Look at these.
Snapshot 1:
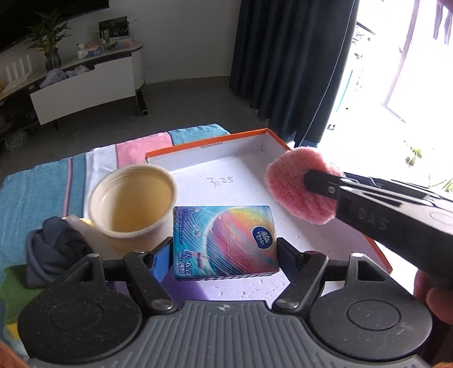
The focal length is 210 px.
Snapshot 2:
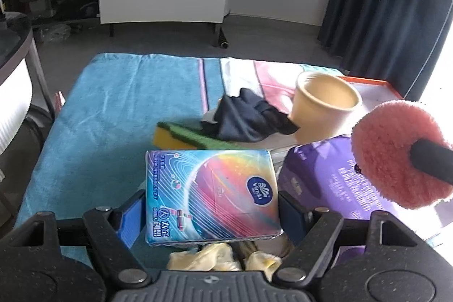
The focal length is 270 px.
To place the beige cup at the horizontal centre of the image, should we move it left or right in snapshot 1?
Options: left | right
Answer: right
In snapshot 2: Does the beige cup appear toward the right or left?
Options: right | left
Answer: right
